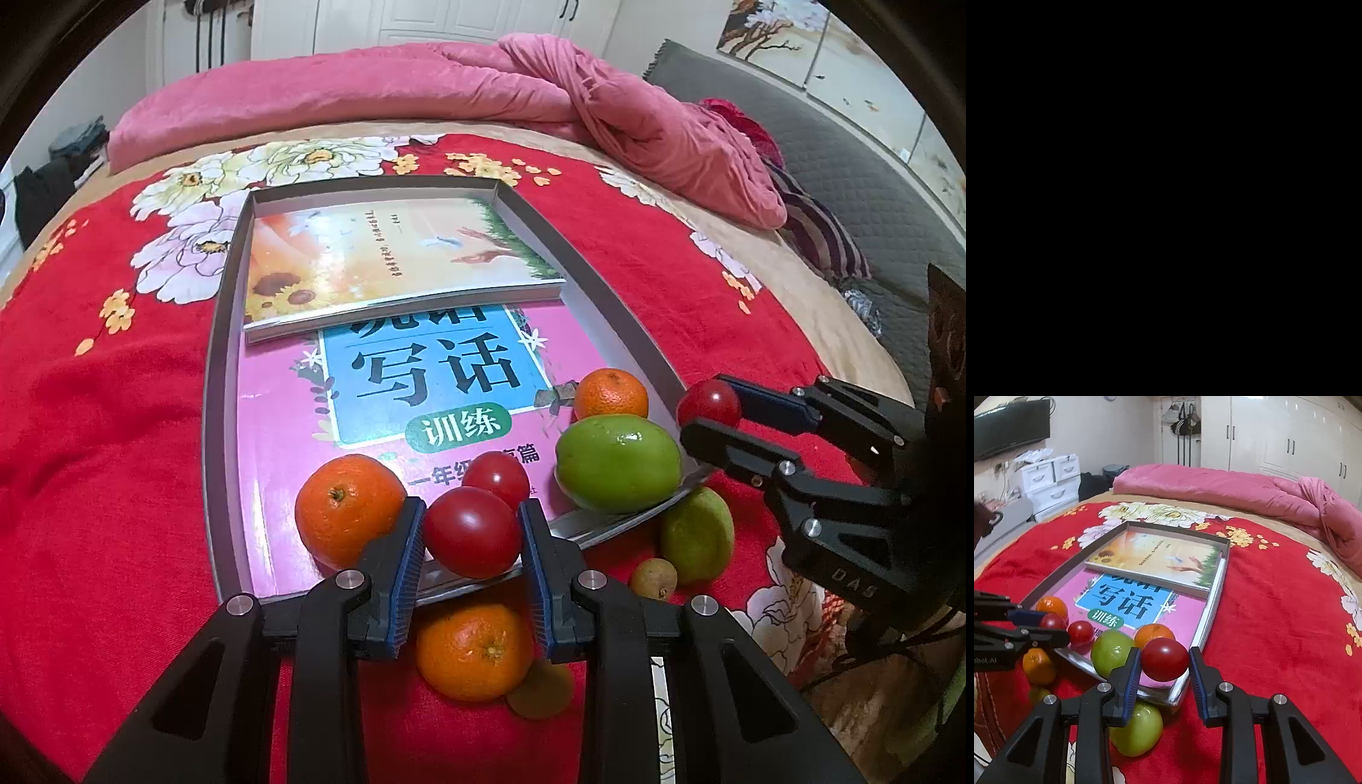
3D dist the small orange located at 610,393 to the small tomato located at 497,477: 7.2 cm.
nearest pick (the point at 657,260, the grey tray located at 226,338): The grey tray located at 226,338.
the small orange located at 610,393 distance from viewpoint: 16.6 cm.
nearer to lens (the green fruit located at 618,462 / the red tomato located at 472,531): The red tomato.
